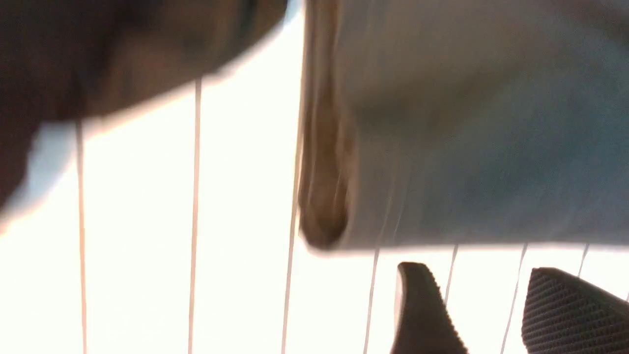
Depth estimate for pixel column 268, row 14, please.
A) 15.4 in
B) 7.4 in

B

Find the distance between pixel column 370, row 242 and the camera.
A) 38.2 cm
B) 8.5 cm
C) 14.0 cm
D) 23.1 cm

D

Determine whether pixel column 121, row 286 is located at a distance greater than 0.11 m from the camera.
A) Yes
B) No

A

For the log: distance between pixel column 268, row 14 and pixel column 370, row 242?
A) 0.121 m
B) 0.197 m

A

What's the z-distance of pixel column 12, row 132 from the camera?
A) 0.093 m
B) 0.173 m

B

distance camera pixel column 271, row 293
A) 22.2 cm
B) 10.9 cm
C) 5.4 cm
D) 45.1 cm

A

